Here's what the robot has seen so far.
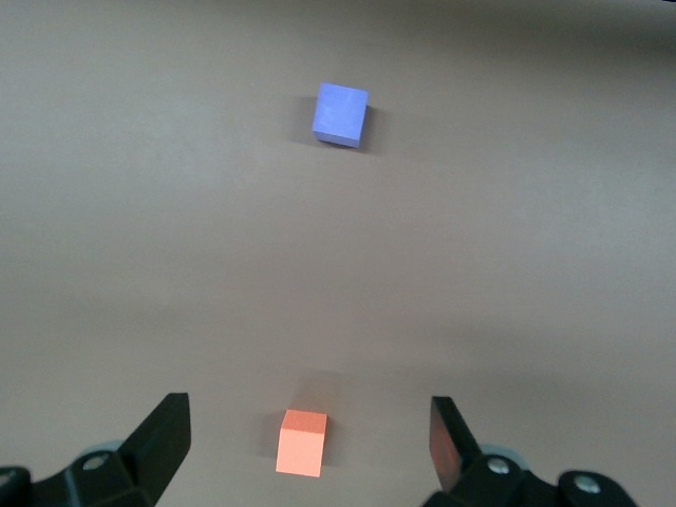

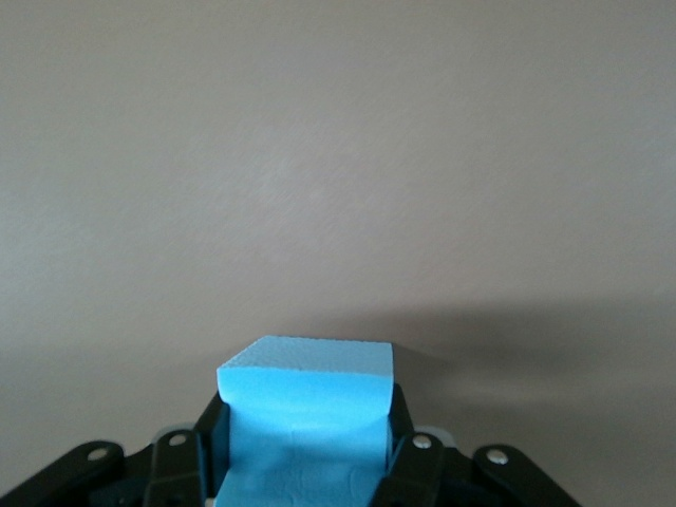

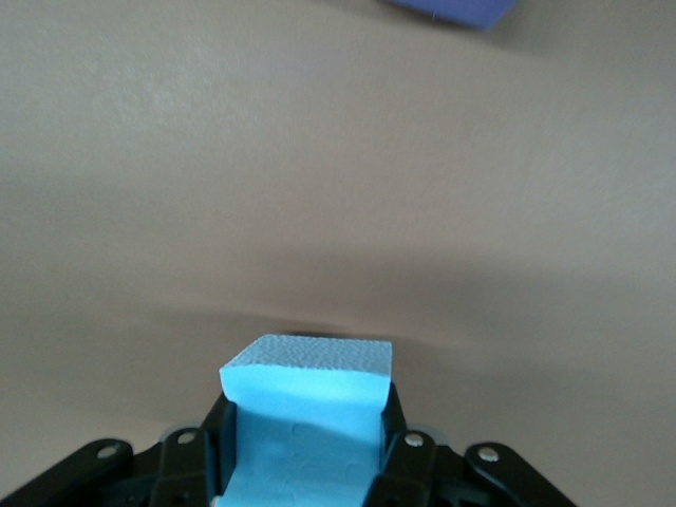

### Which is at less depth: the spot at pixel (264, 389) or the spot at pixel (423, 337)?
The spot at pixel (264, 389).

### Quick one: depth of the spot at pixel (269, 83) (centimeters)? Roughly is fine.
19 centimeters.

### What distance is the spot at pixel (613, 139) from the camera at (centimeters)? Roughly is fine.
20 centimeters.

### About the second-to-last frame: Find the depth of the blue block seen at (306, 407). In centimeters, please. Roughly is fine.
13 centimeters.

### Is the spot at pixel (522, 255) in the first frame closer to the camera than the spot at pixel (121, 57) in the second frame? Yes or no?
No.

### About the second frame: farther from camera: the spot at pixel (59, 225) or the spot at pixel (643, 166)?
The spot at pixel (59, 225).

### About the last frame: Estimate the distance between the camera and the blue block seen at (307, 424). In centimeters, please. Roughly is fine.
13 centimeters.

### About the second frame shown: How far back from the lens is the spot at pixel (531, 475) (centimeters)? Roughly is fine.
10 centimeters.

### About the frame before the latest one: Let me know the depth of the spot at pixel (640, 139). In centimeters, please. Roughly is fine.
18 centimeters.

